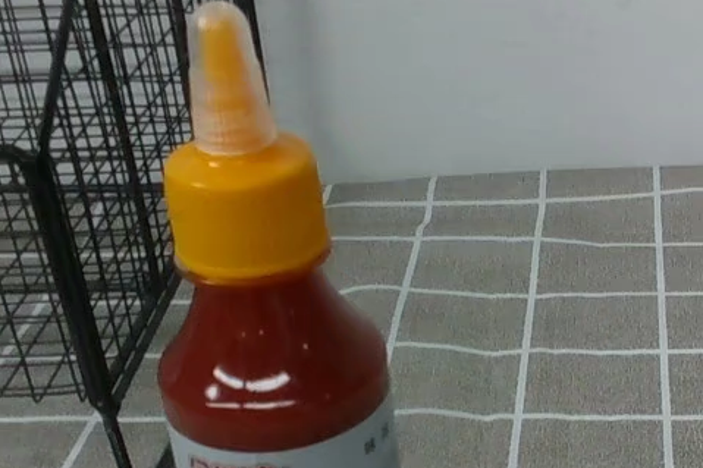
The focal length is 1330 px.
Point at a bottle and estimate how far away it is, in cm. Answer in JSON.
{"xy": [275, 364], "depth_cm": 27.5}
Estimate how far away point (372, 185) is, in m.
0.594
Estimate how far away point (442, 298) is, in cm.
50.3
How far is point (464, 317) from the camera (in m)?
0.492
